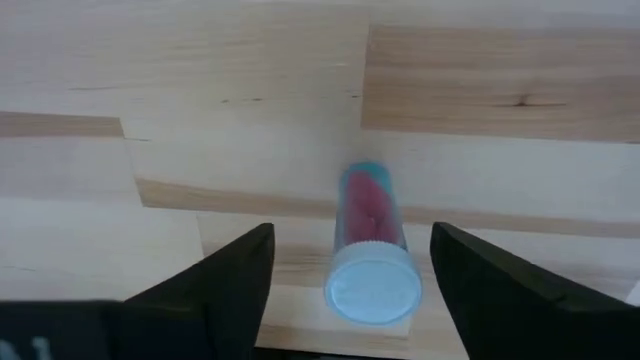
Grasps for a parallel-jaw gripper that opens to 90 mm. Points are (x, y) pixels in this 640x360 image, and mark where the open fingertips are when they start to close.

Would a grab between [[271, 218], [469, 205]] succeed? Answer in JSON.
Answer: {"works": true}

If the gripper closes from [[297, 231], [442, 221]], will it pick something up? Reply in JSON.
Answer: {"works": true}

